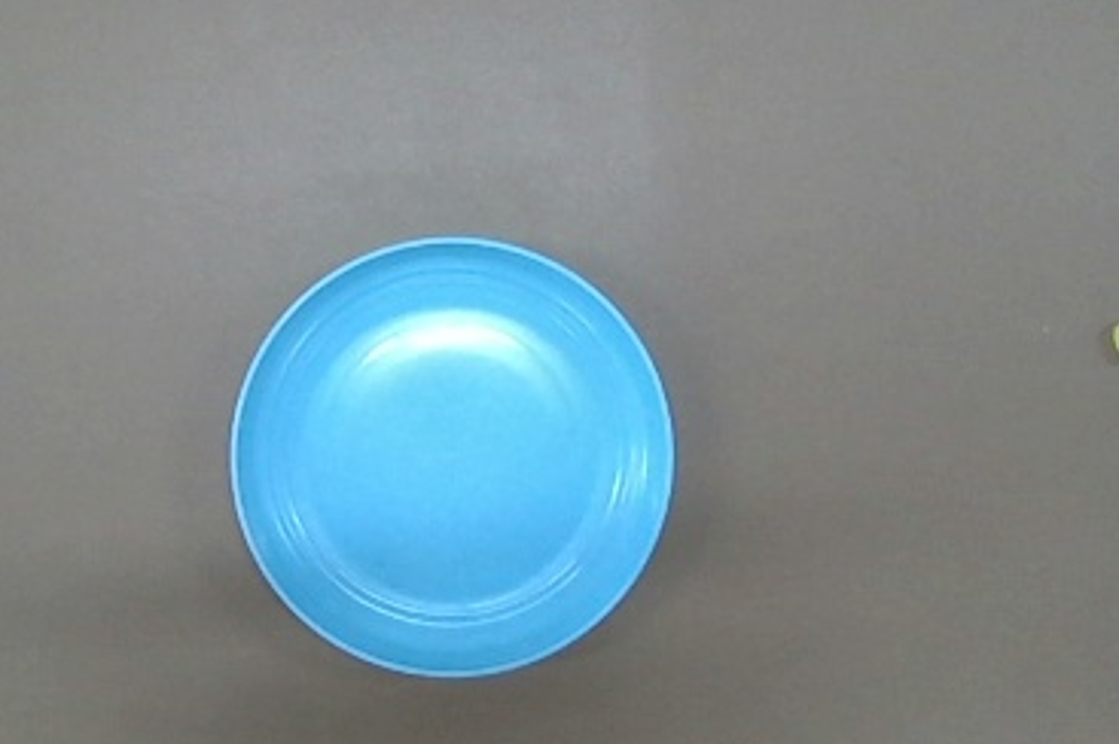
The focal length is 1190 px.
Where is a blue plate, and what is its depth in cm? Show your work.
Position in the image: (455, 440)
Opposite edges: (233, 457), (672, 457)
Size in pixels = 672 - 233 = 439 px
Actual size: about 19.6 cm
Depth = focal length * actual size / size in pixels = 1190 * 19.6 / 439 = 53.1 cm
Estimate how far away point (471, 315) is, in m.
0.542
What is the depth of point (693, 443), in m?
0.554
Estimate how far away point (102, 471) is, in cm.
55.1
